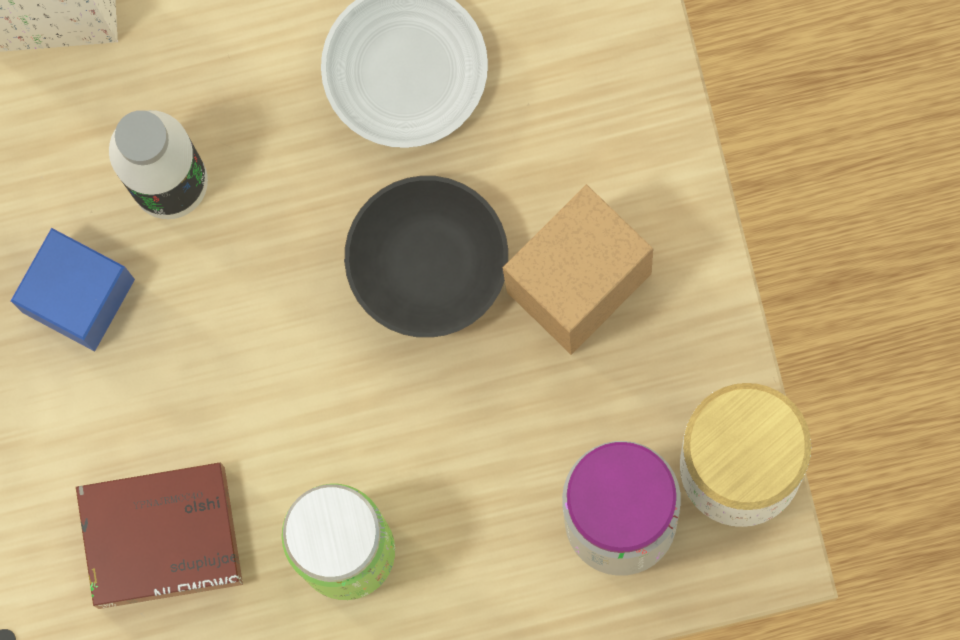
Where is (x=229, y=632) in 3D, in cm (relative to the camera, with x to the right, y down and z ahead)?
(-15.2, 18.9, 223.3)

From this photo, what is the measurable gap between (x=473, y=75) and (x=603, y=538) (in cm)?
33.5

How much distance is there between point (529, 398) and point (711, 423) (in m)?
0.157

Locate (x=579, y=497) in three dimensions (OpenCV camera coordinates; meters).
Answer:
(0.056, 0.101, 2.094)

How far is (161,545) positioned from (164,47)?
314 mm

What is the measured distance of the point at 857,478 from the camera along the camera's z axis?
3.019m

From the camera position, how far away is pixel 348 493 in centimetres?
211.6

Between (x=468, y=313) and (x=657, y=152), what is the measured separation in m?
0.156

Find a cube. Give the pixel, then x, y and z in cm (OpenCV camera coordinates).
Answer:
[73, 289], at (-24.4, -1.8, 221.7)

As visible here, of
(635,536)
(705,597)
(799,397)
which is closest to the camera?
(635,536)

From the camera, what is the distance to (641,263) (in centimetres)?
217.5

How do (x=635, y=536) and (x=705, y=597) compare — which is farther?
(x=705, y=597)

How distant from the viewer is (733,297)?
7.394 feet

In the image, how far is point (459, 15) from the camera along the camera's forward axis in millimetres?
2270

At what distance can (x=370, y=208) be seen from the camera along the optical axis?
7.355 ft

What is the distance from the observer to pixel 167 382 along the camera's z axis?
225.8 centimetres

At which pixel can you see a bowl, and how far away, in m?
(404, 69), 2.278 m

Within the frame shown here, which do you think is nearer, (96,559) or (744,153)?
(96,559)

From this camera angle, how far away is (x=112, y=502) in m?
2.220
